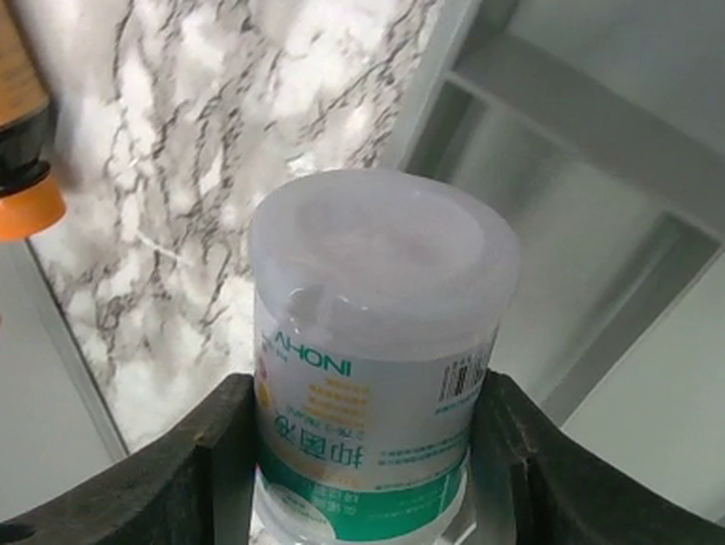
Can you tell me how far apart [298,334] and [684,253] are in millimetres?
116

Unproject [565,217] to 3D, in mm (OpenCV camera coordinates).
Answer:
(54, -14, 195)

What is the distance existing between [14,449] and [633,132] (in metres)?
0.279

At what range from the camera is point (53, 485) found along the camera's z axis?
33.5cm

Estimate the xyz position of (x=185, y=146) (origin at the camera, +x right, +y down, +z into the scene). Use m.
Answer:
(-0.057, -0.041, 0.246)

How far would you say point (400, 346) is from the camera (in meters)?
0.110

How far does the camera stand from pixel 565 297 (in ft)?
0.681

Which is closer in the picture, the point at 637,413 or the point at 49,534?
the point at 49,534

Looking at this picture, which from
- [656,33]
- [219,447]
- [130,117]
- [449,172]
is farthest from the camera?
[130,117]

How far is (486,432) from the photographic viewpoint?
0.125 m

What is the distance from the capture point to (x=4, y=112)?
0.237 m

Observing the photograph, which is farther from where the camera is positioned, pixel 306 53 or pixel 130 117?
pixel 130 117

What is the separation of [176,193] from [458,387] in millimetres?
167

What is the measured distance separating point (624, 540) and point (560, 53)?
0.133 meters

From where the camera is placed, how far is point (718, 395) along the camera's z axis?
20.1 cm

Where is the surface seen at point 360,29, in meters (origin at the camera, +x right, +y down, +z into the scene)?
(0.000, -0.063, 0.195)

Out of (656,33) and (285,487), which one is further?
(656,33)

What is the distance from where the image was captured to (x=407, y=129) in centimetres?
19.8

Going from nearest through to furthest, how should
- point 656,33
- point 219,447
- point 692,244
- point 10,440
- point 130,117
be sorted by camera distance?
point 219,447
point 656,33
point 692,244
point 130,117
point 10,440

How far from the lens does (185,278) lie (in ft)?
0.926

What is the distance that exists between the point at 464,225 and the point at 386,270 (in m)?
0.018

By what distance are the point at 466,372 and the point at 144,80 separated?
0.166 meters

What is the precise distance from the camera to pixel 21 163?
253mm
